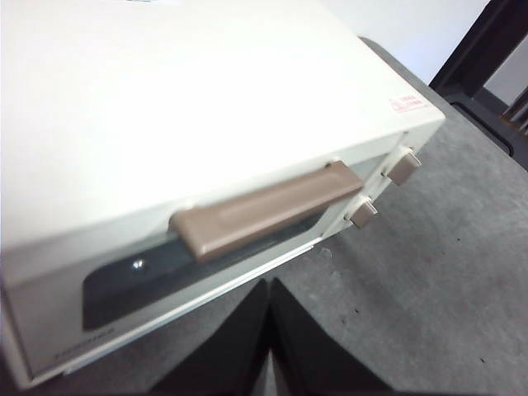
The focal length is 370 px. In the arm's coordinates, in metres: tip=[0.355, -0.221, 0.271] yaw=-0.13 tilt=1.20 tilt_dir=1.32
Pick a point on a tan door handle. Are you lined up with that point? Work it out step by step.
Tan door handle: pixel (269, 205)
Going straight down, the gripper lands at: (244, 340)
Gap right in the picture ≈ 0.012 m
Gap up in the picture ≈ 0.085 m
Picture right, in the arm's axes = (cos(yaw), sin(yaw)) = (cos(-0.13), sin(-0.13)) = (0.992, -0.130)
Picture up, in the arm's axes = (-sin(yaw), cos(yaw)) = (0.130, 0.992)
Move = gap right · picture right + gap up · picture up = 0.012 · (0.992, -0.130) + 0.085 · (0.130, 0.992) = (0.023, 0.083) m
Target = tip + move = (0.355, -0.221) + (0.023, 0.083) = (0.378, -0.138) m
Distance to move = √(0.023² + 0.083²) = 0.086 m
Lined up (within 0.02 m)? 0.086 ≥ 0.02, so no
